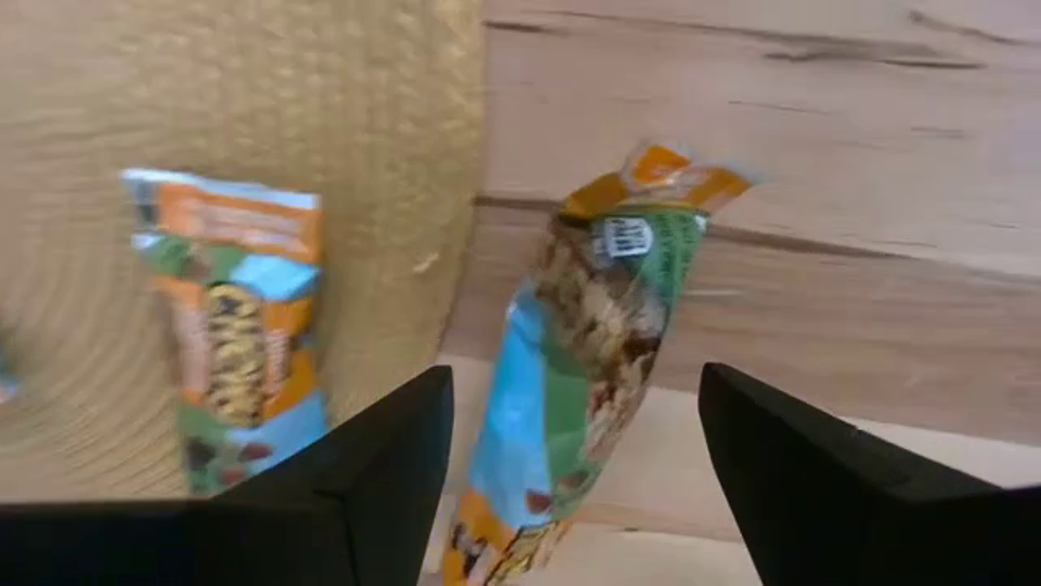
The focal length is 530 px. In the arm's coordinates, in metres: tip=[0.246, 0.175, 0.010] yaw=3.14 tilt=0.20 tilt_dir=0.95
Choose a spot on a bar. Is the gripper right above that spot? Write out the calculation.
Bar: pixel (578, 352)
Where the gripper would land: (578, 384)
Gap right in the picture: about -0.001 m
Gap up in the picture: about 0.011 m
Picture right, in the arm's axes = (cos(yaw), sin(yaw)) = (cos(3.14), sin(3.14)) = (-1.000, 0.002)
Picture up, in the arm's axes = (-sin(yaw), cos(yaw)) = (-0.002, -1.000)
Move = gap right * picture right + gap up * picture up = -0.001 * (-1.000, 0.002) + 0.011 * (-0.002, -1.000) = (0.001, -0.011) m
New position = tip + move = (0.246, 0.175) + (0.001, -0.011) = (0.247, 0.164) m
Length of the move = sqrt(0.001^2 + (-0.011)^2) = 0.011 m
Lined up (within 0.02 m)? 0.011 < 0.02, so yes
